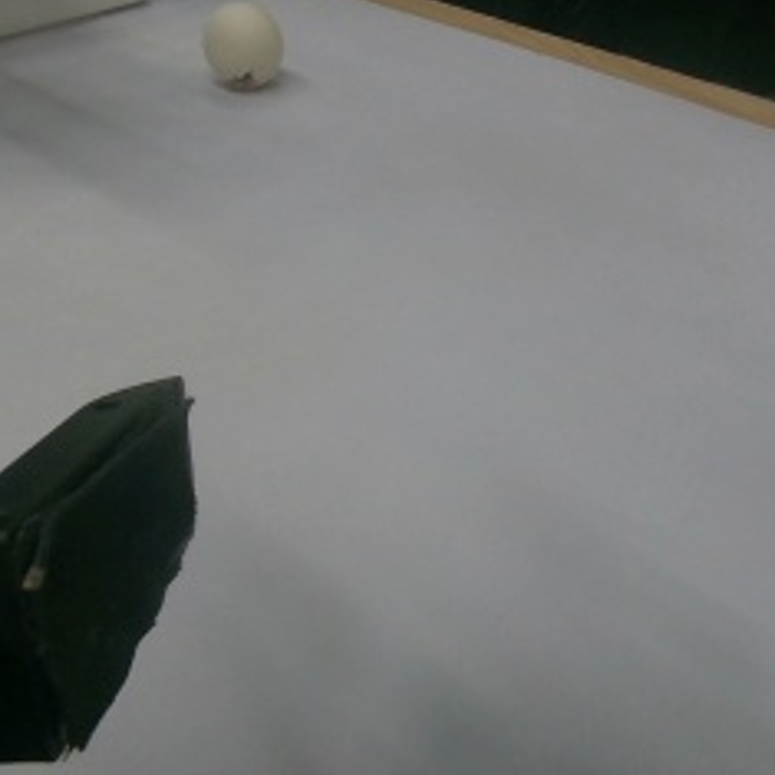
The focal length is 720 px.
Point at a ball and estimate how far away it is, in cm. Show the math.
Position in the image: (239, 44)
Endpoints: (202, 46), (281, 46)
Apparent size = 281 - 202 = 79 px
True size ≈ 3.9 cm
Distance from the camera = focal length · true size / apparent size = 720 · 3.9 / 79 = 35.5 cm
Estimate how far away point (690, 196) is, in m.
0.319
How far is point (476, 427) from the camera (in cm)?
21.0
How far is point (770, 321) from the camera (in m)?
0.255
